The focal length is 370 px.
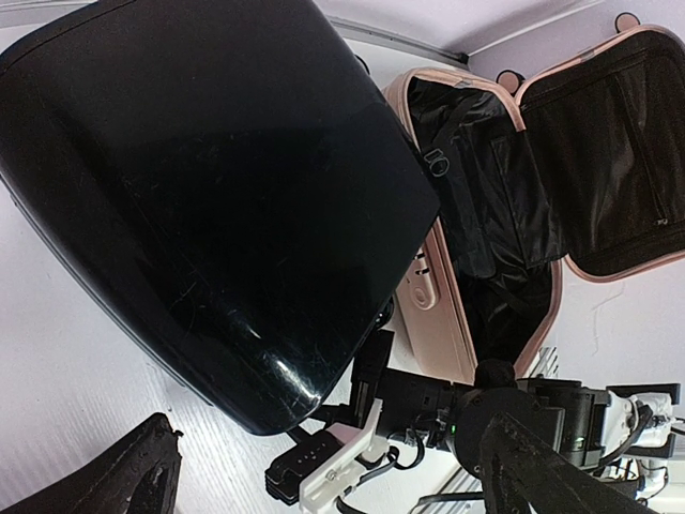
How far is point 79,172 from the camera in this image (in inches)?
3.76

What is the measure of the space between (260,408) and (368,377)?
0.413ft

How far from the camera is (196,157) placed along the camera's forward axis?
4.91 inches

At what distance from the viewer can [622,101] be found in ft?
1.541

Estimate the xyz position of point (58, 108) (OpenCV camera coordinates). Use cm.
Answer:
(-9.0, -4.7, 9.0)

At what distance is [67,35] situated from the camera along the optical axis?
0.298 feet

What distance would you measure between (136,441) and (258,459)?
280mm

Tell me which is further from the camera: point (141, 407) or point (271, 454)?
point (271, 454)

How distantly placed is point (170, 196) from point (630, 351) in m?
0.928

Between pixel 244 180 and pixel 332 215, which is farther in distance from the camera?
pixel 332 215

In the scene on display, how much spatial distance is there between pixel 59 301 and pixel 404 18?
640 millimetres

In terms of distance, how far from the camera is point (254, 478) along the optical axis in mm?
301

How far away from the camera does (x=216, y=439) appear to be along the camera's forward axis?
0.939 feet

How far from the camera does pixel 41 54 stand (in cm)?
8.5

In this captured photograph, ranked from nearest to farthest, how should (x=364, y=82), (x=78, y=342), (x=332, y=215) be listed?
(x=332, y=215) → (x=364, y=82) → (x=78, y=342)

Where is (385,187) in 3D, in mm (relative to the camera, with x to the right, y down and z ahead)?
(27, -33, 189)

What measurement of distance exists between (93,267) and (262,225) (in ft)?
0.214

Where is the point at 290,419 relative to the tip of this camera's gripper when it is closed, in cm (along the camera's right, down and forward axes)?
(-1.7, 1.6, 4.6)

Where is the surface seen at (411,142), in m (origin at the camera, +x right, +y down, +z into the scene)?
(0.048, -0.066, 0.215)

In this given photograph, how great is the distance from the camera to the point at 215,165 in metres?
0.130

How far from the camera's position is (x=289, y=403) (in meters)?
0.139

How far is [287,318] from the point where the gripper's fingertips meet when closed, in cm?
5.8

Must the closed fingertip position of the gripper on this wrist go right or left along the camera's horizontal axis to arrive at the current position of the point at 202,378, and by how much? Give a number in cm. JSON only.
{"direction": "left", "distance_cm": 4.6}

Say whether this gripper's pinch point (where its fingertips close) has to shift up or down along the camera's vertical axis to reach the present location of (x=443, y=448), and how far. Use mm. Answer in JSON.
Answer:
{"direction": "down", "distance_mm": 98}

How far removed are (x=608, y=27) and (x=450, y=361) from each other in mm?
728

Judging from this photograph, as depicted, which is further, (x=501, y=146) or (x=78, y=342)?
(x=501, y=146)

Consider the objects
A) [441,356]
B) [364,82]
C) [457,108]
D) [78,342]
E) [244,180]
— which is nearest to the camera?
[244,180]
